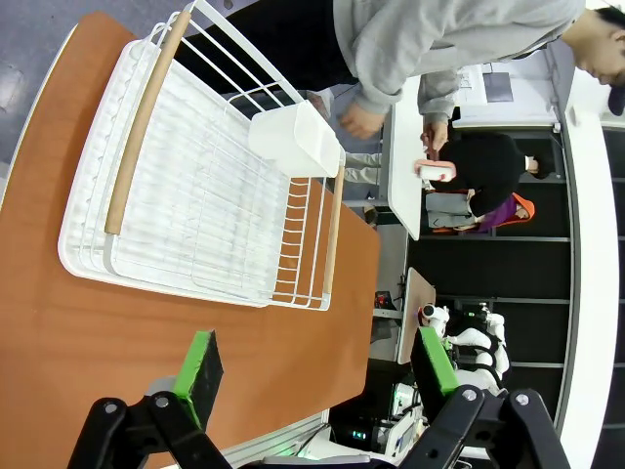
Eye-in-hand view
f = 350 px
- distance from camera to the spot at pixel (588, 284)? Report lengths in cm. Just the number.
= 375.3
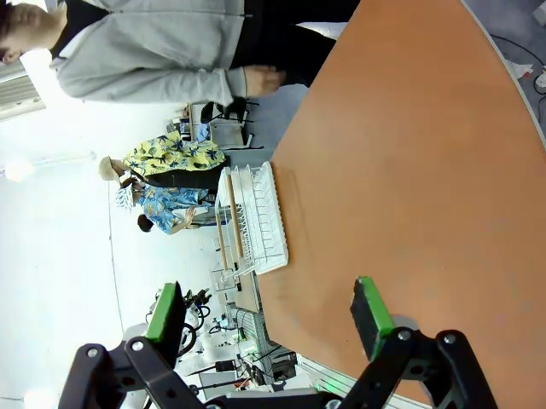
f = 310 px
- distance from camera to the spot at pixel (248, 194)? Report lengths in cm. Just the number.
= 89.9
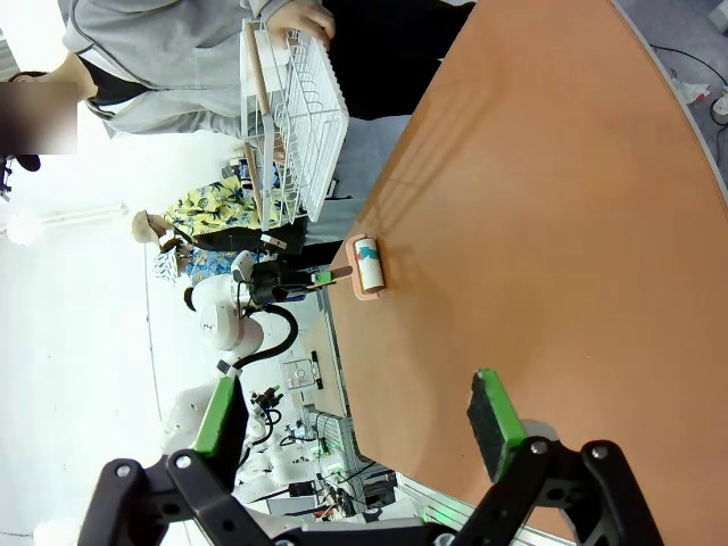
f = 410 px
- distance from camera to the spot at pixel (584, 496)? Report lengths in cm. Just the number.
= 8.7
